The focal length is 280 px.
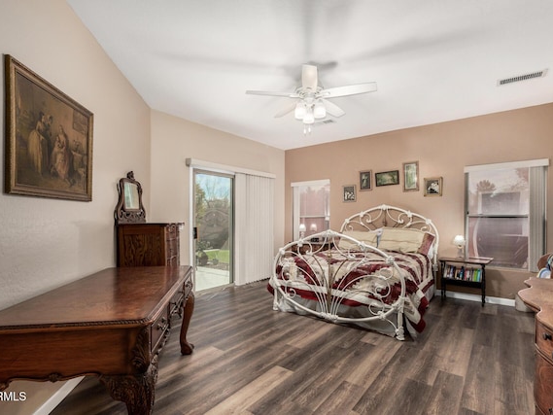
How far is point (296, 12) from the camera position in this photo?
207cm

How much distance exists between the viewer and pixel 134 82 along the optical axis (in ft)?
10.2

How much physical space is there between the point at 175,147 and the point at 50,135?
246 cm

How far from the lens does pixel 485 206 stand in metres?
4.31

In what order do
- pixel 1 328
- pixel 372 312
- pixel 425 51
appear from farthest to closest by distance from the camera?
pixel 372 312 > pixel 425 51 > pixel 1 328

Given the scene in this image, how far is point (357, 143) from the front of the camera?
18.0 feet

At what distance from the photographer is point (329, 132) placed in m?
5.17

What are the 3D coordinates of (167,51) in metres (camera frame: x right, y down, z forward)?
(-1.01, -1.45, 2.54)

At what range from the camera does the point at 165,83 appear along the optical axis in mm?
3134

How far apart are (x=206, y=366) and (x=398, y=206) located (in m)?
4.09

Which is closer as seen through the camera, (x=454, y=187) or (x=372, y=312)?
(x=372, y=312)

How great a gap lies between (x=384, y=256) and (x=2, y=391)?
297 cm

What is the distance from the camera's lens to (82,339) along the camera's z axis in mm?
1163

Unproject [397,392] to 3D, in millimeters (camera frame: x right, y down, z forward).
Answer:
(870, 1338, 2030)

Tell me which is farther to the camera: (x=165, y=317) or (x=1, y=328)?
(x=165, y=317)

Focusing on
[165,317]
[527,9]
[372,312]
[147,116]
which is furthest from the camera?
[147,116]

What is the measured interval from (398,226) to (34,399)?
4.96 metres

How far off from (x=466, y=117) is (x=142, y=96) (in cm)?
476

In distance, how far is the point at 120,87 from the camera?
288 centimetres

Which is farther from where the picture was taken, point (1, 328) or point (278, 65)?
point (278, 65)

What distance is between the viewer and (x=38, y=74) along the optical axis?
1.66 meters

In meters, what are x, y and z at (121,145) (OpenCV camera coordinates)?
(-1.67, -0.67, 2.94)

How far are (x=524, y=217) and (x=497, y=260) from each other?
72 cm
